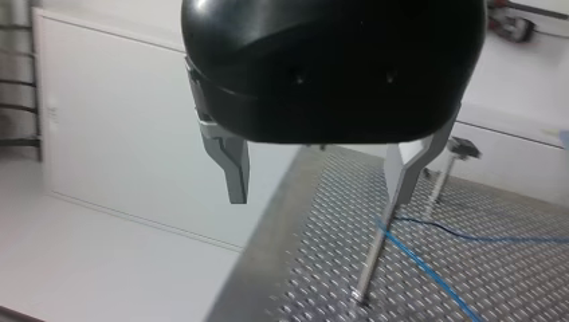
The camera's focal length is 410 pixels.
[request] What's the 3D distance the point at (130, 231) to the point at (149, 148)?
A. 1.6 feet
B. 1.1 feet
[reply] B.
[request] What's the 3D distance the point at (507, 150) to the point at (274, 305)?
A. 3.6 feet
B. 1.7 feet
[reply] A.
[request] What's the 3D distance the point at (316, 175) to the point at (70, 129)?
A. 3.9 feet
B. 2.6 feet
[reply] A.
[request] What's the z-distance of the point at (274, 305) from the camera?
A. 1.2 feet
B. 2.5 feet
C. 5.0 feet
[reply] A.
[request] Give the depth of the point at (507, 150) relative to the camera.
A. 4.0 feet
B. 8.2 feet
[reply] A.
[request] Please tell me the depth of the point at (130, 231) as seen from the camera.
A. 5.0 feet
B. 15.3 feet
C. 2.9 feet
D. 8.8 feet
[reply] A.
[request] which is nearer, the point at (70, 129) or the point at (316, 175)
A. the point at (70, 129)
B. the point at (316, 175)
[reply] B.
